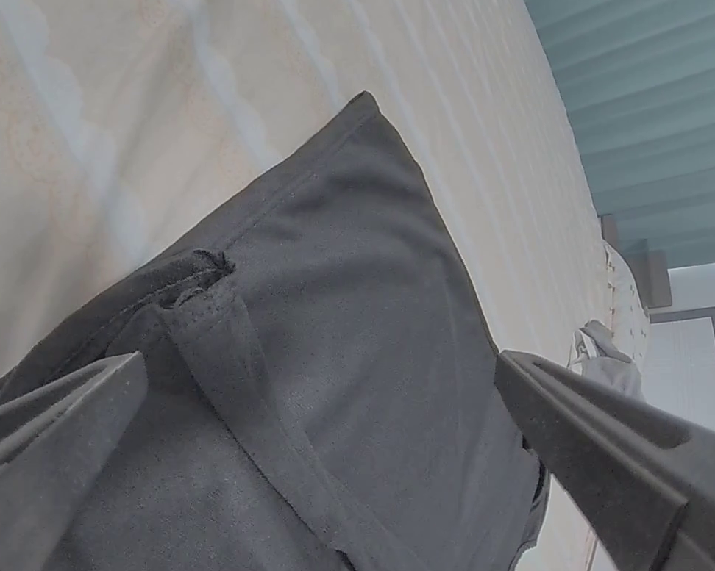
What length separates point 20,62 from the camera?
0.088m

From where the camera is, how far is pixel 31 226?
10.1 cm

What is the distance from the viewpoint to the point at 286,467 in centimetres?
19.3

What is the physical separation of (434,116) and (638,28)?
4.705 feet

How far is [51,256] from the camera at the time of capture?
107 mm

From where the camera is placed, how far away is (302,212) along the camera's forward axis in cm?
19.4

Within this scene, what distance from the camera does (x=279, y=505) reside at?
0.191 metres

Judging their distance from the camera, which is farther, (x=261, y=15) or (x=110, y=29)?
(x=261, y=15)

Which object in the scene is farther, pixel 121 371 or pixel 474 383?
pixel 474 383

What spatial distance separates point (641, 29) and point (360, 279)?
5.289 feet

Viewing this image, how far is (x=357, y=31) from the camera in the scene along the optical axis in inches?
9.40

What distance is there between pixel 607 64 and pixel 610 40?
0.099 metres

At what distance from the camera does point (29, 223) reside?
0.330 ft

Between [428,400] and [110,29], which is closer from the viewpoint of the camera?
[110,29]

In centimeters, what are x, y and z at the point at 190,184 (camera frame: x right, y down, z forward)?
(-7.1, -4.1, 14.8)

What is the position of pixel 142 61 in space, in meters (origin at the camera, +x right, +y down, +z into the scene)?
(-0.090, -0.088, 0.123)

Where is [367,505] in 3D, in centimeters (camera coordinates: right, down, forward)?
(0.8, 14.4, 24.5)

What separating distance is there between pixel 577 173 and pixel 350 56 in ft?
3.480

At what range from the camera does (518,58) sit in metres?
0.646

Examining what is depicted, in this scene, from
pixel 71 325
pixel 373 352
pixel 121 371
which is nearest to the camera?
pixel 121 371

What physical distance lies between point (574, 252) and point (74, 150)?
93.7 centimetres

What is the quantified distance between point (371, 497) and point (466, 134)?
1.116ft

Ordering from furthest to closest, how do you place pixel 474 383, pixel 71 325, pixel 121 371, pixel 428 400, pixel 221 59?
pixel 474 383, pixel 428 400, pixel 221 59, pixel 71 325, pixel 121 371
